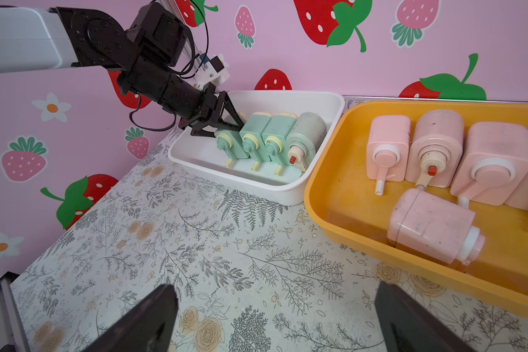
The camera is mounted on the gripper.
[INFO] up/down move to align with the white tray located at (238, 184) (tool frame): Down by 3.6 inches
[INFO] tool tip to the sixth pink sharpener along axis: 4.2 inches
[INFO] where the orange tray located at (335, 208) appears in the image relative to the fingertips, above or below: Above
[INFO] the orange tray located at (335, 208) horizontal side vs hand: Right
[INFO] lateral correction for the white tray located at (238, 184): Left
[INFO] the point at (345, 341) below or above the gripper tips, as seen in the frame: Below
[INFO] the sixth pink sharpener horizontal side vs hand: Right
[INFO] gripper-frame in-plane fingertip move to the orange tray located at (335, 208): Right by 3.8 inches and down by 4.2 inches
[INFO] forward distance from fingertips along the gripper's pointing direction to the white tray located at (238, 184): 10.8 inches
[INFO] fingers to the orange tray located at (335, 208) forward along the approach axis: 8.9 inches
